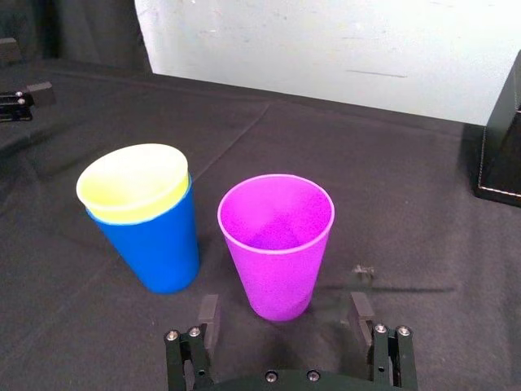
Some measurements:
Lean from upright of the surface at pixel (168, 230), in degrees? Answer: 6°
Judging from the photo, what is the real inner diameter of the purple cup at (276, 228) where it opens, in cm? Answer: 6 centimeters
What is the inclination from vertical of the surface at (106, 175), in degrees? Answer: 18°
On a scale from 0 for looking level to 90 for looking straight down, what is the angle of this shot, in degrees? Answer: 40°
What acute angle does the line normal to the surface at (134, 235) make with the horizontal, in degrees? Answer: 7°
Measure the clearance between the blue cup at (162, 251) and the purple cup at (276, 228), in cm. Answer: 2 centimeters
